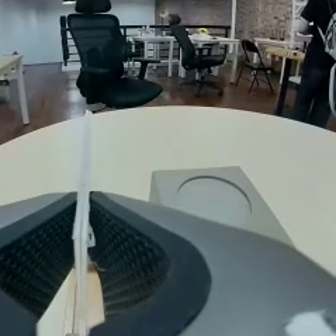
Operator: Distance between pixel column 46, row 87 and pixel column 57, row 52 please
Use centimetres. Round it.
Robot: approx. 255 cm
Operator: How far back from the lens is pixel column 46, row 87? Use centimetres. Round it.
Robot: approx. 281 cm
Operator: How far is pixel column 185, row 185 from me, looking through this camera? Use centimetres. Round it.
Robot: approx. 27 cm
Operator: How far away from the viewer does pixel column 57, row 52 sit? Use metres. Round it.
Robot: approx. 4.44 m
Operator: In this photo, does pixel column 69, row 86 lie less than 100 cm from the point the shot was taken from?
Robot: no
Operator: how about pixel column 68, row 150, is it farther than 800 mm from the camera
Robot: no
